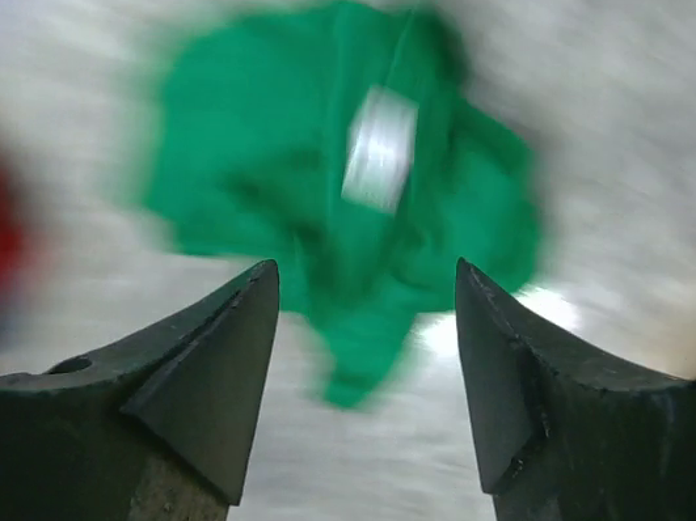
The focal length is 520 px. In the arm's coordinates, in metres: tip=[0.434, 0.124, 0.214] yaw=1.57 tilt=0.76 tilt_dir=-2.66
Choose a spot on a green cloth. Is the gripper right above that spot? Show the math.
Green cloth: pixel (262, 94)
Going straight down, the gripper lands at: (506, 176)
Gap right in the image ≈ -0.179 m
Gap up in the image ≈ 0.052 m
Image right, in the arm's axes = (cos(yaw), sin(yaw)) = (cos(1.57), sin(1.57)) = (0.001, 1.000)
Image up, in the arm's axes = (-sin(yaw), cos(yaw)) = (-1.000, 0.001)
Move = gap right × image right + gap up × image up = -0.179 × (0.001, 1.000) + 0.052 × (-1.000, 0.001) = (-0.052, -0.179) m
Target = tip + move = (0.434, 0.124) + (-0.052, -0.179) = (0.382, -0.055) m
Length of the move = √((-0.052)² + (-0.179)²) = 0.186 m
Lined up (within 0.02 m)? 0.186 ≥ 0.02, so no
